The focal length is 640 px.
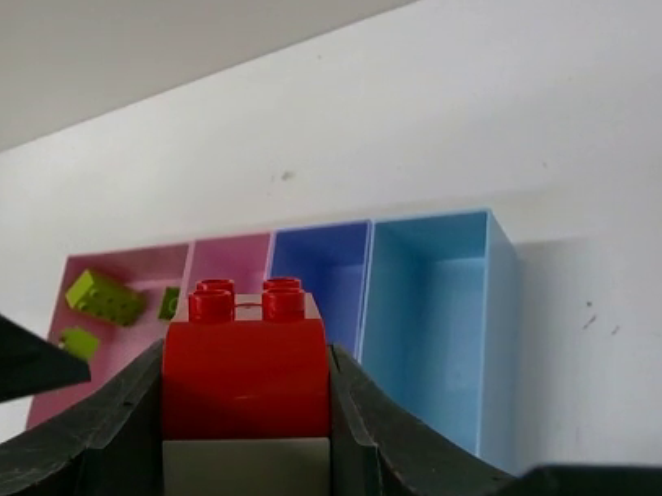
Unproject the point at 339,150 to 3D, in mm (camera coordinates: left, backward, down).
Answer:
(-6, -535, -80)

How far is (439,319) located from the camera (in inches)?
17.03

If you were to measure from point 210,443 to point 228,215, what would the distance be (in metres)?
0.465

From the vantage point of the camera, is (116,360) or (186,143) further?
(186,143)

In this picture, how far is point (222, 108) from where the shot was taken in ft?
2.067

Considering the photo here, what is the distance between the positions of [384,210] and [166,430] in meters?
0.389

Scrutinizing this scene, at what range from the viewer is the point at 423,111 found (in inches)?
20.00

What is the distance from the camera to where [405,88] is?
52.5 cm

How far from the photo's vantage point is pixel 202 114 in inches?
25.26

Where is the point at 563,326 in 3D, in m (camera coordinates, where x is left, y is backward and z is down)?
(-0.140, -0.396, 0.047)

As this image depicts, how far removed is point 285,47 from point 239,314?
20.52 inches

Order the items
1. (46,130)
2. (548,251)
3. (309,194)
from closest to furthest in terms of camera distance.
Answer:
1. (548,251)
2. (309,194)
3. (46,130)

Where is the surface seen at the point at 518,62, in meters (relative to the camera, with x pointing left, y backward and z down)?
(-0.135, -0.484, -0.135)

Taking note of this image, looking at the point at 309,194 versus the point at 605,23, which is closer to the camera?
the point at 605,23

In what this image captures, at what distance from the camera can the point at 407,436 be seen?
0.090 meters

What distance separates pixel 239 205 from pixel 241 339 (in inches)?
17.78

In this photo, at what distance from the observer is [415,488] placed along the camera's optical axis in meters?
0.067

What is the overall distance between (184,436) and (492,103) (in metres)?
0.419

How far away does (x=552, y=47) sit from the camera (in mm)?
475

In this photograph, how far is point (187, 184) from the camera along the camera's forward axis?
0.612 m

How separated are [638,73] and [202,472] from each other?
1.378 feet

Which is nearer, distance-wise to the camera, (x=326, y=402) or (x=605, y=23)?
(x=326, y=402)

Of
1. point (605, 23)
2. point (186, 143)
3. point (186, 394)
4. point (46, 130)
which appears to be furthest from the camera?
point (46, 130)
